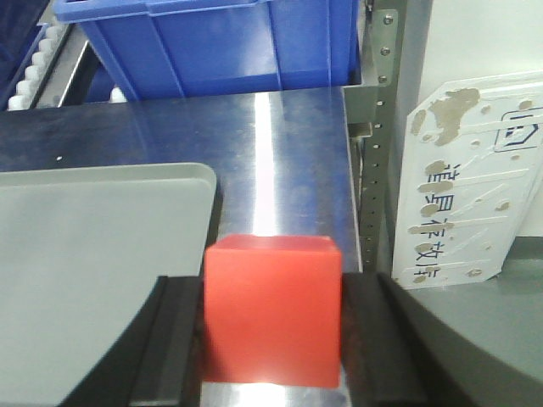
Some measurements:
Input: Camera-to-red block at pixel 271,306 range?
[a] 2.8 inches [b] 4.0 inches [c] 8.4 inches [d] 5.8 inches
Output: b
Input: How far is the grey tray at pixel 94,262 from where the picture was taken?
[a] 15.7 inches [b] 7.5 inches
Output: a
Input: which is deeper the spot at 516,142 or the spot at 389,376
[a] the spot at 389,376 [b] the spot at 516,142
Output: b
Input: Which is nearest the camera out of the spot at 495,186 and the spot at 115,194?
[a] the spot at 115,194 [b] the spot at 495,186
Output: a
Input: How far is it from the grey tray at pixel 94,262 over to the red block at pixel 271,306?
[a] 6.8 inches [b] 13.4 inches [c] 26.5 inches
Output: b
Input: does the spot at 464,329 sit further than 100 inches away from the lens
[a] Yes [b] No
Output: b
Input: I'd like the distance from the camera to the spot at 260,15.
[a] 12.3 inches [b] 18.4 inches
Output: b
